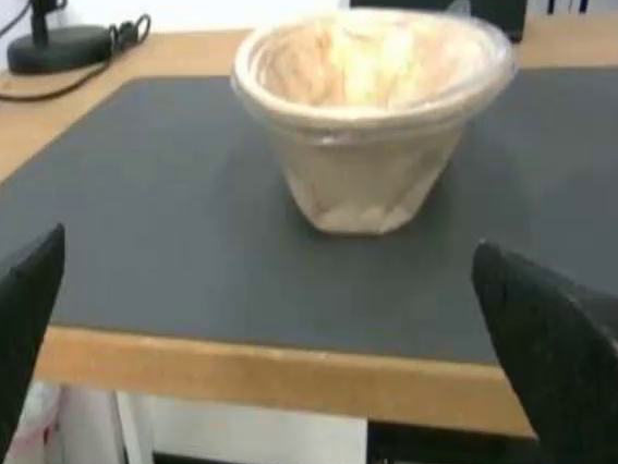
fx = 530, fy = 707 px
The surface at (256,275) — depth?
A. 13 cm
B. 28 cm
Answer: B
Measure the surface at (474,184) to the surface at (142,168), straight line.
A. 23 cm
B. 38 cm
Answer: A
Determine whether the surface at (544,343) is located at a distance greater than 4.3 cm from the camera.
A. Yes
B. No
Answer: A
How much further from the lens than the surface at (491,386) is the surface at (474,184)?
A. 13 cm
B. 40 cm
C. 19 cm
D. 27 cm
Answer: A
